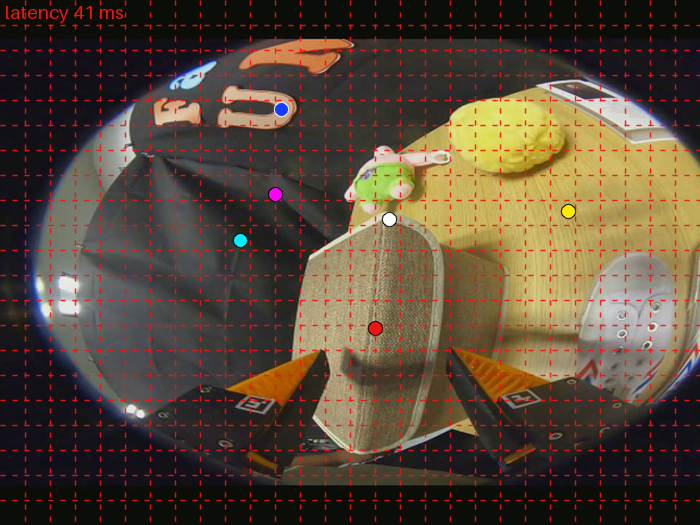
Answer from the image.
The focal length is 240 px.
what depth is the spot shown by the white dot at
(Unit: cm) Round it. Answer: 15 cm.
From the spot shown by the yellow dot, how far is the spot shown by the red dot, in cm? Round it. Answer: 23 cm.
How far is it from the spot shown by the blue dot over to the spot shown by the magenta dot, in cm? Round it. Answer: 52 cm.
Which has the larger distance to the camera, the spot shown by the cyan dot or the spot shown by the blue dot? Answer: The spot shown by the cyan dot.
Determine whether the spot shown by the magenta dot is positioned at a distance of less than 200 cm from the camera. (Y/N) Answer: Y.
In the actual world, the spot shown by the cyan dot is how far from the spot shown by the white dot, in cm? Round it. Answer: 98 cm.
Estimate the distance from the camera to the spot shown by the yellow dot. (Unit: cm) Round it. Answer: 16 cm.
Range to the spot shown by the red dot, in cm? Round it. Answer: 14 cm.
